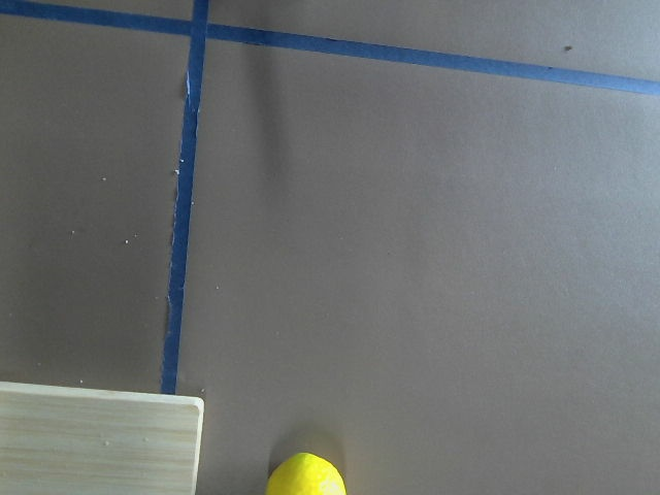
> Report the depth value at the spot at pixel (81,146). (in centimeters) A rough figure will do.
31 centimeters
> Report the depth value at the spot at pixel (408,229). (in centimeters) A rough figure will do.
33 centimeters
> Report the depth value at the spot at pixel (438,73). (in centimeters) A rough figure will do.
34 centimeters
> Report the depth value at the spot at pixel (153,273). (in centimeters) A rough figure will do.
32 centimeters
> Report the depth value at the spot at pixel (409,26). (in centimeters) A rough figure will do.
33 centimeters
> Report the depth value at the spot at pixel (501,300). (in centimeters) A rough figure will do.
34 centimeters
